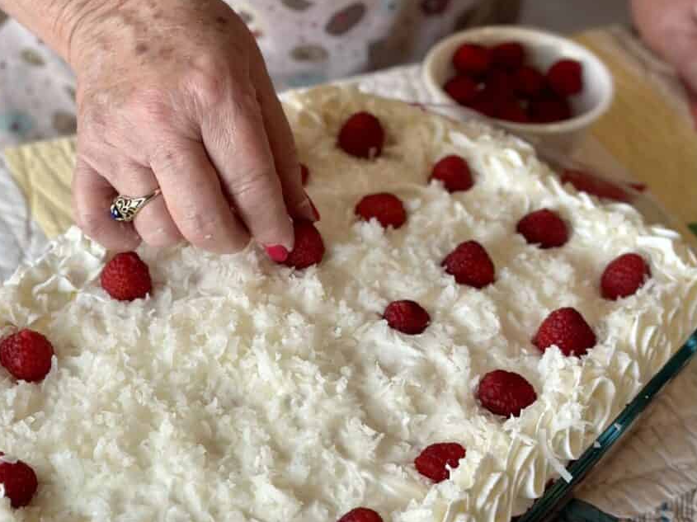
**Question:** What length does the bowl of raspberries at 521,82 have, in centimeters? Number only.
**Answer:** 10.8

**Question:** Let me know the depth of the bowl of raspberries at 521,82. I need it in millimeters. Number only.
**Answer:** 867

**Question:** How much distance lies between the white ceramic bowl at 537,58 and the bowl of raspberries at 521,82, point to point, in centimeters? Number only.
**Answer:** 3.0

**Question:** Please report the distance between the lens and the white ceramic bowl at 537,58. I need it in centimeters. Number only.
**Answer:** 88.7

